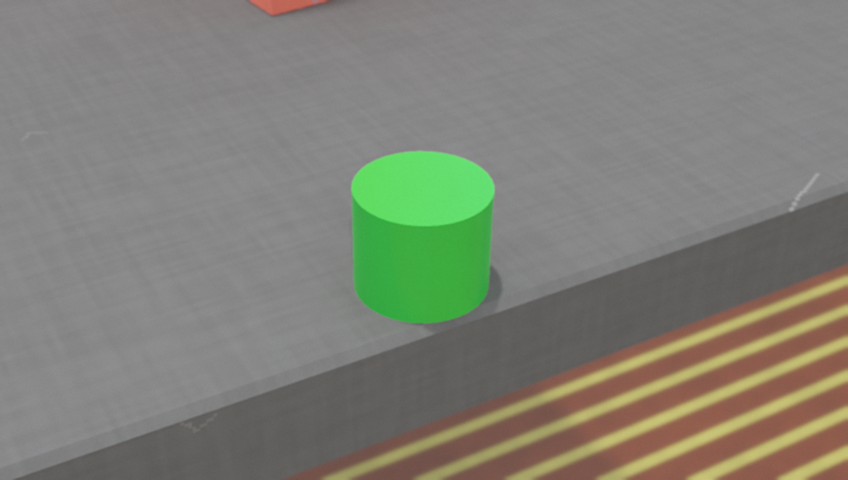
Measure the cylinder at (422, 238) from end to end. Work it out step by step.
True span ≈ 3.9 cm
Edge pixels: (422, 152), (422, 322)
Span in pixels = 322 − 152 = 170 px
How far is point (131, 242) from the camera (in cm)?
28.2
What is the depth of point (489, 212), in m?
0.253
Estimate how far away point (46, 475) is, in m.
0.223
